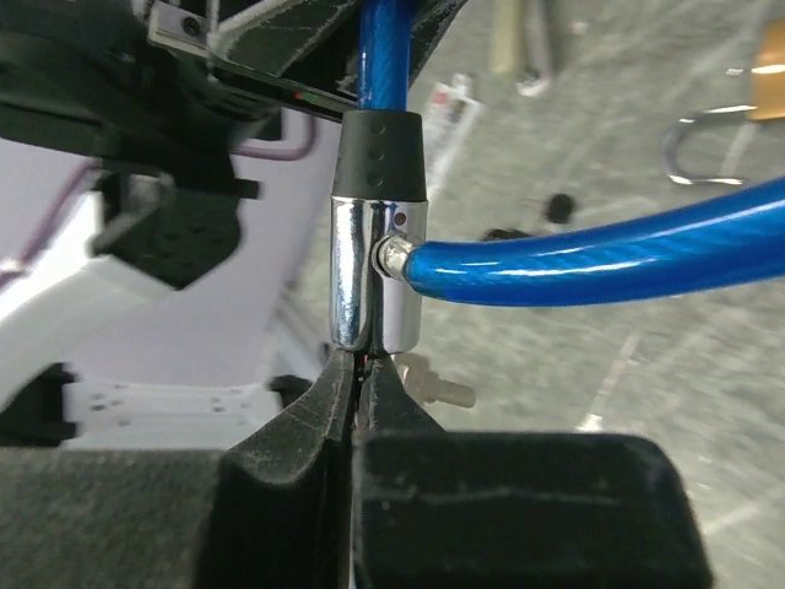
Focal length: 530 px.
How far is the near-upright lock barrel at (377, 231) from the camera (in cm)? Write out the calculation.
Actual size ≈ 2.3 cm
Endpoints: (331, 231), (424, 233)
Size in pixels = sqrt((424 - 331)^2 + (233 - 231)^2) = 93 px
Distance = focal length * actual size / size in pixels = 530 * 2.3 / 93 = 13.1 cm
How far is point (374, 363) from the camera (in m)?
0.126
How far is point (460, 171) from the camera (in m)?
0.582
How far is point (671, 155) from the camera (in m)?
0.405
